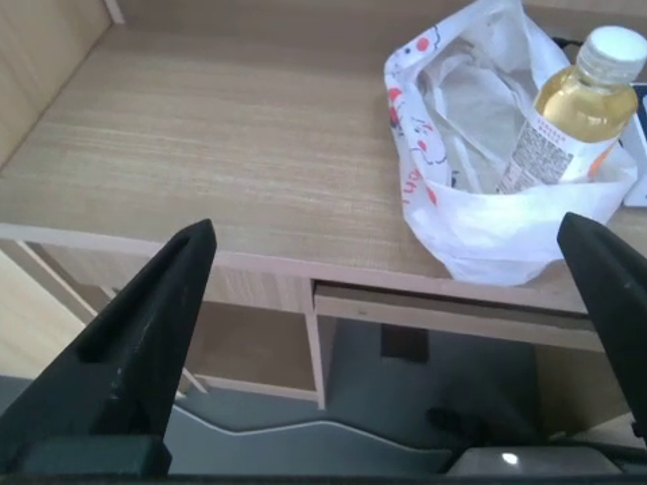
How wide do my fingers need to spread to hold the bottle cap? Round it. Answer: The bottle cap: about 4 centimetres.
